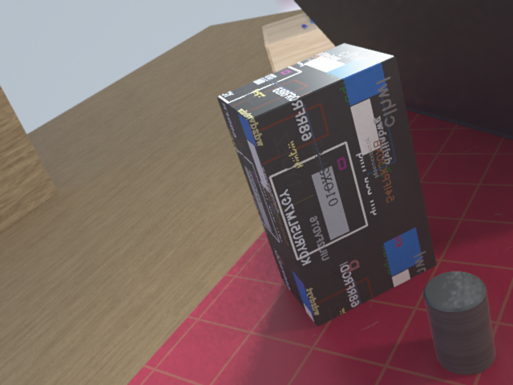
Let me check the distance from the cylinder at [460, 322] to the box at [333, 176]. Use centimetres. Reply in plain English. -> Approximately 11.6 centimetres.
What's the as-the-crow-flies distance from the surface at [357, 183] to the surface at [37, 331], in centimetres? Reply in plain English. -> About 196.5 centimetres.
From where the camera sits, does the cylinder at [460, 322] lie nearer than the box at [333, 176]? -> Yes.
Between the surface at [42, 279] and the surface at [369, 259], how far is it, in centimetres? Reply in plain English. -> 224.2 centimetres or so.
